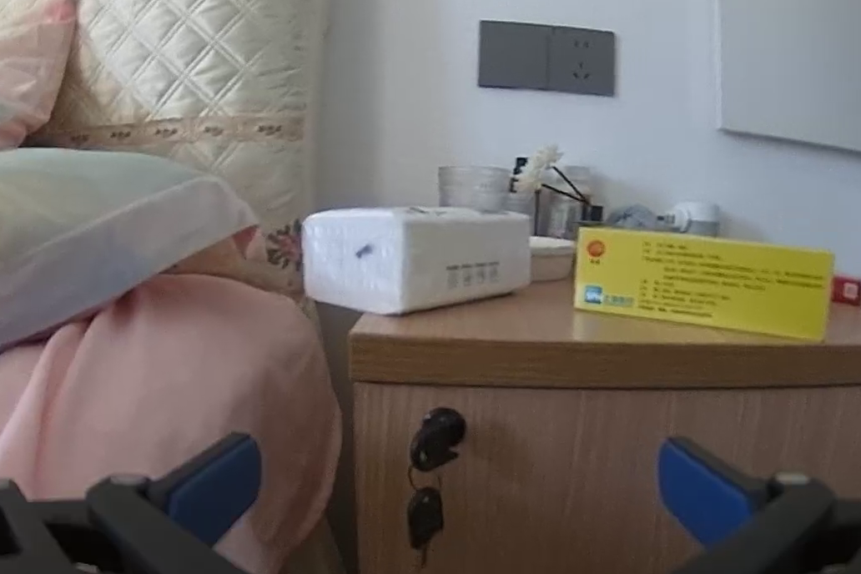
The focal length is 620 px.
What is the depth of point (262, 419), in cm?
38.4
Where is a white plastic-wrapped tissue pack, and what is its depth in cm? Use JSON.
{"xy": [367, 259], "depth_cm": 34.9}
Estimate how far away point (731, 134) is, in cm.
73.9
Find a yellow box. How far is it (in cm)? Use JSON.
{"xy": [640, 274], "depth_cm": 36.4}
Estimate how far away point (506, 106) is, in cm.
72.4
